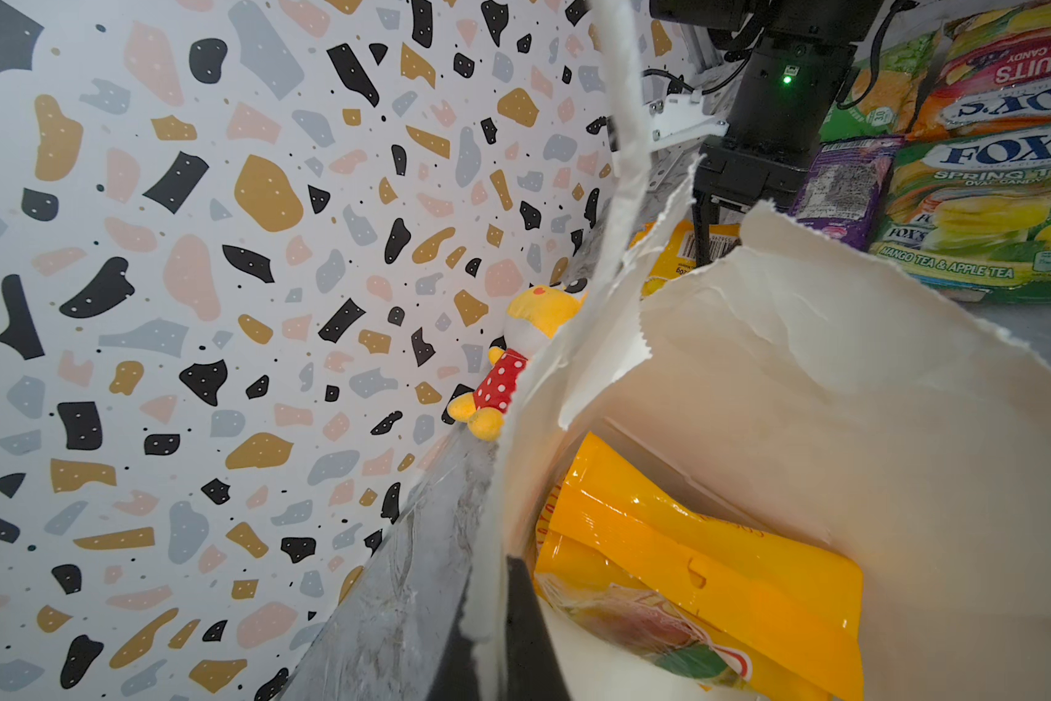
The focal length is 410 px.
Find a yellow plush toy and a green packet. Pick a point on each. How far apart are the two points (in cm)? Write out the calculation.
Yellow plush toy: pixel (543, 309), depth ~ 45.0 cm
Green packet: pixel (990, 227), depth ~ 27.0 cm
Gap across the image ~ 27.9 cm
Depth gap = 45.0 - 27.0 = 18.0 cm
Total distance = sqrt(gap across the image**2 + depth gap**2) = sqrt(27.9**2 + 18.0**2) = 33.2 cm
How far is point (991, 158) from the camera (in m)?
0.307
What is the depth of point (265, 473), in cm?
46.2
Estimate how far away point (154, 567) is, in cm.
42.0
